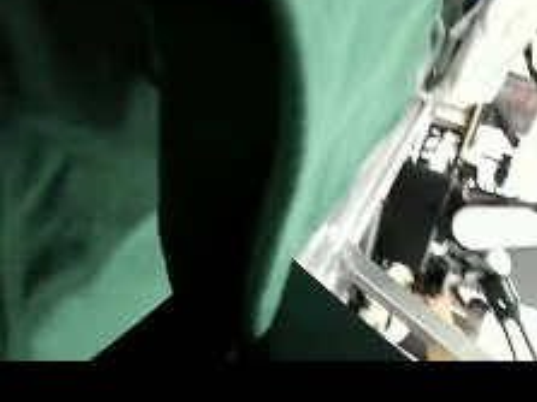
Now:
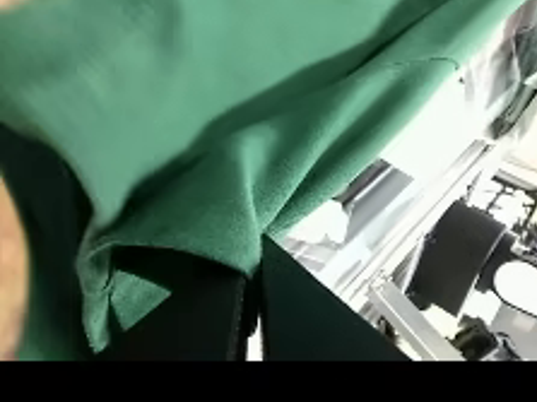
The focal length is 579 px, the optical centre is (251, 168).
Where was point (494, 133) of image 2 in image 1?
[426, 87]
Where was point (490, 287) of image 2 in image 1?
[448, 238]
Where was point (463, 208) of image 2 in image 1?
[412, 167]
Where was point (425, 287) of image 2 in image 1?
[388, 249]
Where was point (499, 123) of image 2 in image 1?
[430, 77]
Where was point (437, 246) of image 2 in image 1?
[393, 208]
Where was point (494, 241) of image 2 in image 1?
[445, 196]
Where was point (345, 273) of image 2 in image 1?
[316, 253]
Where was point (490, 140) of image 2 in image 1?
[424, 94]
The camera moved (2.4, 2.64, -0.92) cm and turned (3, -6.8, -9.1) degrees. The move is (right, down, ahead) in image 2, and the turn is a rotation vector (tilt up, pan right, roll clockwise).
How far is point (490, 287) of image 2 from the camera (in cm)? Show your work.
Same point in image 1: (448, 238)
Lens distortion: small
With the camera's turn undone = (448, 238) rotated by (-3, 6.8, 9.1) degrees = (513, 311)
Disparity in y = 311 − 287 = 24 px
Pixels from centre = 311 − 168 = 143 px
Depth = (focal length × move down − pixels from centre × move ahead) / disparity = (579 × 2.64 − 143 × (-0.92)) / 24 = (1528.56 − (-131.56)) / 24 = 1660.12 / 24 = 69.2 cm
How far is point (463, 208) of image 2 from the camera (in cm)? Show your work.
Same point in image 1: (412, 167)
Lens distortion: small
With the camera's turn undone = (412, 167) rotated by (-3, 6.8, 9.1) degrees = (485, 230)
Disparity in x = 485 − 463 = 22 px
Pixels from centre = 485 − 251 = 234 px
Depth = (focal length × move right − pixels from centre × move ahead) / disparity = (579 × 2.4 − 234 × (-0.92)) / 22 = (1389.6 − (-215.28)) / 22 = 1604.88 / 22 = 72.9 cm
